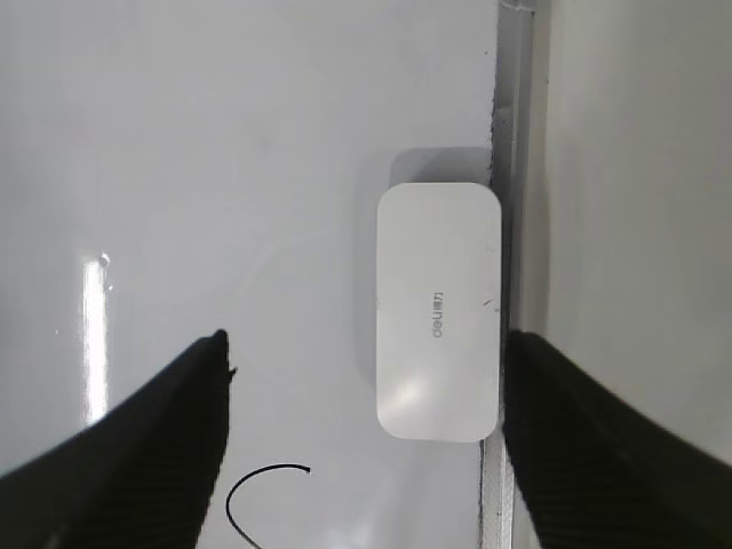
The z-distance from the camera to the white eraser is 10.8 inches.
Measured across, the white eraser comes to 2.4 inches.
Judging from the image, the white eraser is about 5.1 inches long.
